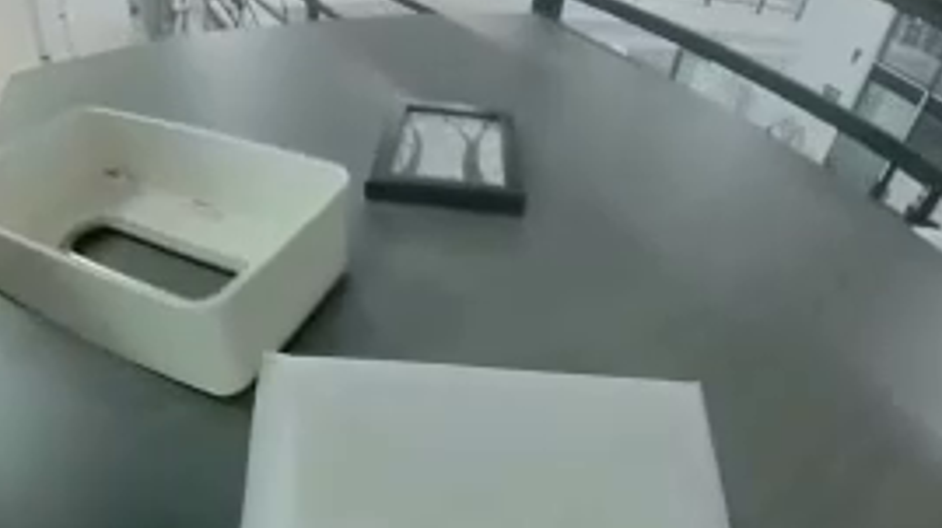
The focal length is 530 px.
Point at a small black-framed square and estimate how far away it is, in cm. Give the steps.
Position in the image: (442, 159)
Edge pixels: (379, 148), (515, 163)
Apparent size = √((515 − 379)² + (163 − 148)²) = 137 px
True size ≈ 10.9 cm
Distance = focal length × true size ÷ apparent size = 530 × 10.9 ÷ 137 = 42.2 cm
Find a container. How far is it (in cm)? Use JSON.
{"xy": [183, 323], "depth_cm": 20.4}
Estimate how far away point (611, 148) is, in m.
0.49
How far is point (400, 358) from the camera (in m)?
0.28
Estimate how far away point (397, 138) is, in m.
0.42
